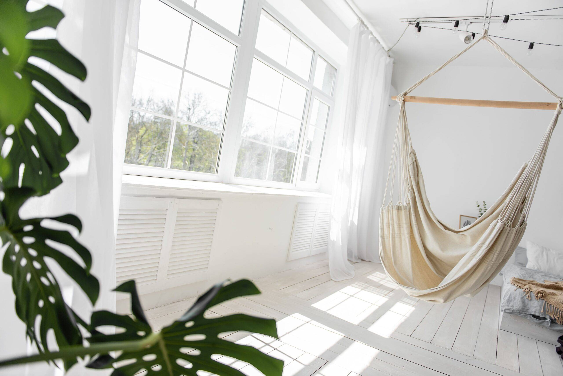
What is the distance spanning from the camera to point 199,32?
246 cm

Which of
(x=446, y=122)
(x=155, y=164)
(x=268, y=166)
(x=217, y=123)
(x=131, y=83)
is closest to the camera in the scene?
(x=131, y=83)

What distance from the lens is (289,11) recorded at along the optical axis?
314 cm

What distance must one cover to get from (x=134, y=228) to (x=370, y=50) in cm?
312

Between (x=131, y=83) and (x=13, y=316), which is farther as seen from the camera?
(x=131, y=83)

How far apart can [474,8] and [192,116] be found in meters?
2.58

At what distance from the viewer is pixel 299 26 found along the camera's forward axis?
11.3 feet

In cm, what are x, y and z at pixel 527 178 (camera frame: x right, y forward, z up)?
(142, 207, 5)

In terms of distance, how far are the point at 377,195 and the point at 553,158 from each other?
1921mm

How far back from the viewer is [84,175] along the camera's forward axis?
1.21 meters

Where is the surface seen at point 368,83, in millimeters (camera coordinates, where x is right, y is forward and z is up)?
(935, 3875, 1128)

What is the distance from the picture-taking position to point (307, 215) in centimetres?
356

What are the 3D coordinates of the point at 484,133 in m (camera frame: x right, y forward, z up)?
(2.40, 4.27, 0.65)

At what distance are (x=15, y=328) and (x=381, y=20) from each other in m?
3.73

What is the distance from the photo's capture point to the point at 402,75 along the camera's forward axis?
4754 millimetres

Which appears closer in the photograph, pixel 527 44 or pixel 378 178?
pixel 527 44

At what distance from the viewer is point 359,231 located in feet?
14.2

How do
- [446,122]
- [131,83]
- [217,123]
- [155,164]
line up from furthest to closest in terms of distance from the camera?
[446,122] > [217,123] > [155,164] > [131,83]

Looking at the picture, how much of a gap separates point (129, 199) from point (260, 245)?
4.40 feet

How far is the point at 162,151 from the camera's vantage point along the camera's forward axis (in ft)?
7.56

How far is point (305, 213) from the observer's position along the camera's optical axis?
3518 mm

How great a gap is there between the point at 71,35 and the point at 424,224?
2116mm

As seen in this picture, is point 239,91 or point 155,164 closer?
point 155,164
